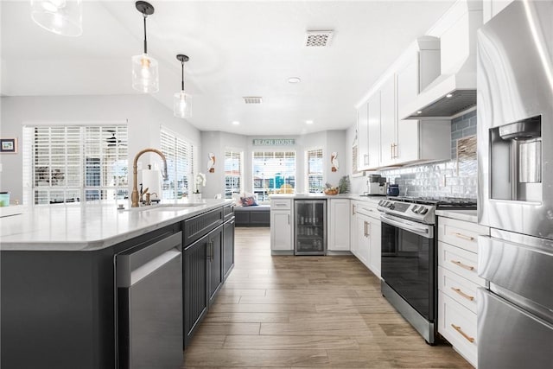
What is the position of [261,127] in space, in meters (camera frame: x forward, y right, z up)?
(6.80, -0.39, 1.47)

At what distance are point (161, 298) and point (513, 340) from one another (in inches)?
61.4

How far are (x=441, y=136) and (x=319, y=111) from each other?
295 centimetres

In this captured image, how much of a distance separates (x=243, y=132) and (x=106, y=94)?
3.68 metres

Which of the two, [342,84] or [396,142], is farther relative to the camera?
[342,84]

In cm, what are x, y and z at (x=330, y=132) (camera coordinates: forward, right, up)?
(711, 145, 140)

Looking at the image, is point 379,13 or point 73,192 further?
point 73,192

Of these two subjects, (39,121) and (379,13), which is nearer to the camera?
(379,13)

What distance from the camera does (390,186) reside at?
3.54m

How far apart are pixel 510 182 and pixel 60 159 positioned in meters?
5.72

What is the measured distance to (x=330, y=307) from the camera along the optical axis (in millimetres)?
2449

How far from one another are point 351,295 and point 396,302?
1.51 ft

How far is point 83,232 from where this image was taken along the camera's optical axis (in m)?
0.99

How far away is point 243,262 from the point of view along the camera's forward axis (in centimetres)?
394

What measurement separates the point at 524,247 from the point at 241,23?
2483 mm

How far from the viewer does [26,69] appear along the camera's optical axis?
3.44 meters

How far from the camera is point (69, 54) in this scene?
10.2ft

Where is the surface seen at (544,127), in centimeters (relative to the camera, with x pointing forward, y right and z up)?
(94, 95, 20)

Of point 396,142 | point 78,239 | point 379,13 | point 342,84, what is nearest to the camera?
point 78,239

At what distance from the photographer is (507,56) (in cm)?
108

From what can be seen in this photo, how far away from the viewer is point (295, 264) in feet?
12.5

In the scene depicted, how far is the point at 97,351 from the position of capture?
2.93ft

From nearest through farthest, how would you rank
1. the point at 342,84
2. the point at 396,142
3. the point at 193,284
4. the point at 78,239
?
the point at 78,239, the point at 193,284, the point at 396,142, the point at 342,84
